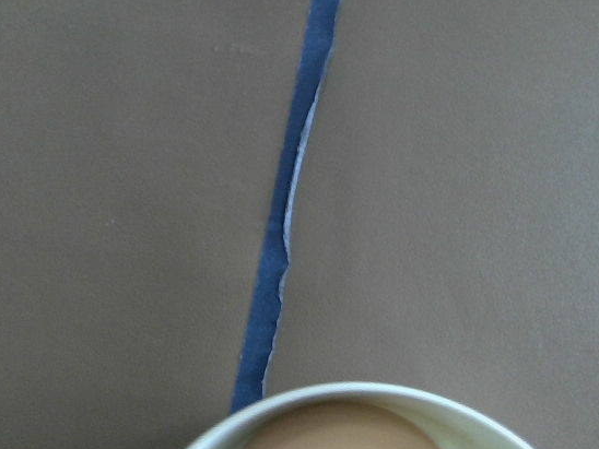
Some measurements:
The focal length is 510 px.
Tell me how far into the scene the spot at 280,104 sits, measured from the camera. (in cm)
Roughly 17.1 cm.
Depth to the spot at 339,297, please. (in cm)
Looks like 16.5 cm.
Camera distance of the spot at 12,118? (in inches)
Roughly 6.6 in.
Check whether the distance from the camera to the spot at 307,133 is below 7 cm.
Nope.
